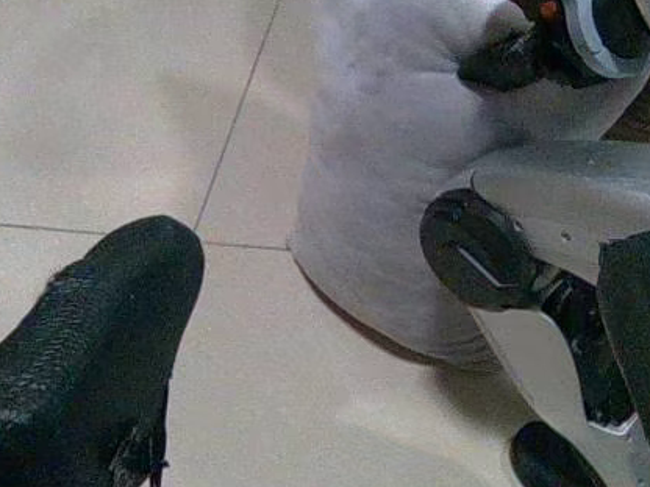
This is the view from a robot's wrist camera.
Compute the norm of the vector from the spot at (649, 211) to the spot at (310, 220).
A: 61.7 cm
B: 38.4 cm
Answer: B
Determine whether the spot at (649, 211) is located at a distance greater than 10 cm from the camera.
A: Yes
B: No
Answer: A
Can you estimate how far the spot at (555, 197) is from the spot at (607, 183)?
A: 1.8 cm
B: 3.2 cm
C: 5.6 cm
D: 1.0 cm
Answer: B
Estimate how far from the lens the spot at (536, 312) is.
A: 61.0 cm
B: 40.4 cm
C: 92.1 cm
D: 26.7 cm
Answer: B
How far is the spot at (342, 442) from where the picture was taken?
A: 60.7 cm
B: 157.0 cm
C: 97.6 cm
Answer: A
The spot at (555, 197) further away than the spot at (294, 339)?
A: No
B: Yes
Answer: A
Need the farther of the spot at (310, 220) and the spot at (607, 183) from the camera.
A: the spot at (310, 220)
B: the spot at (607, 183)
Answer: A
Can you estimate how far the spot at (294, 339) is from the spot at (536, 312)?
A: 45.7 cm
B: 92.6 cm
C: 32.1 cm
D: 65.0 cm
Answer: C
